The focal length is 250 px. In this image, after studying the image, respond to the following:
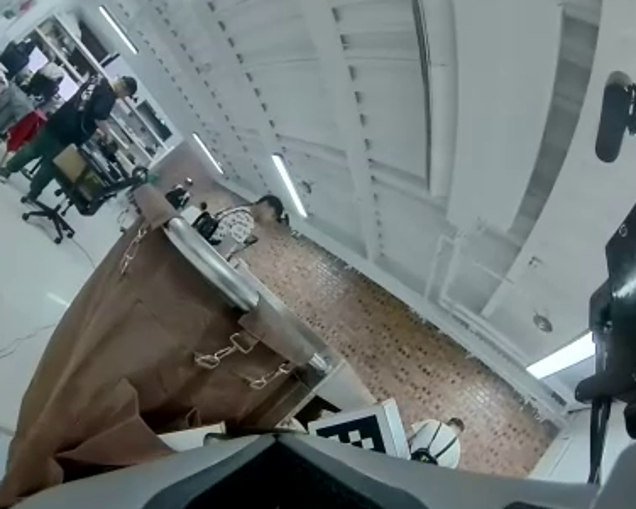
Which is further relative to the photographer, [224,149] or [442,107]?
[224,149]

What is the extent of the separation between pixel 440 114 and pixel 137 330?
6.680 ft

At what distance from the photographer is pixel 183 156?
4106mm

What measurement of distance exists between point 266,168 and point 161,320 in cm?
428.0

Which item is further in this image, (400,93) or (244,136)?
(244,136)

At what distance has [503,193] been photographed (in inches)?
60.87

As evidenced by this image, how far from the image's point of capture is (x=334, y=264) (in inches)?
160.24

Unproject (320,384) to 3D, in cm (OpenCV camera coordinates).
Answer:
(0.8, 20.5, 36.9)

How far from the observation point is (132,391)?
0.197 m

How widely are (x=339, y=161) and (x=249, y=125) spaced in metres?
1.623

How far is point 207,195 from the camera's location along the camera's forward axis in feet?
14.646

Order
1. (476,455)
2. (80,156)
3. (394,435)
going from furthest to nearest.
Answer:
(476,455) > (80,156) > (394,435)

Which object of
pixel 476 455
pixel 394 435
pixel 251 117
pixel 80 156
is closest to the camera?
pixel 394 435

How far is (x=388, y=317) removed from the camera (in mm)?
3518

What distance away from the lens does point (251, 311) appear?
0.238 meters

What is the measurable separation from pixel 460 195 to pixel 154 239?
2.070 metres

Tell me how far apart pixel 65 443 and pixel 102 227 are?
2980 mm

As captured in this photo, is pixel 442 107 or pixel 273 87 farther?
pixel 273 87

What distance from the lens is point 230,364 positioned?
0.870ft

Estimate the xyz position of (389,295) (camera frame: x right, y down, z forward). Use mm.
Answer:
(1070, 579, 3717)

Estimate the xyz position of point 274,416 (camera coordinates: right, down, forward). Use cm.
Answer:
(-6.5, 26.0, 35.1)

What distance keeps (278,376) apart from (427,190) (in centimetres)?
239.7

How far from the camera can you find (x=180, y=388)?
0.758 ft
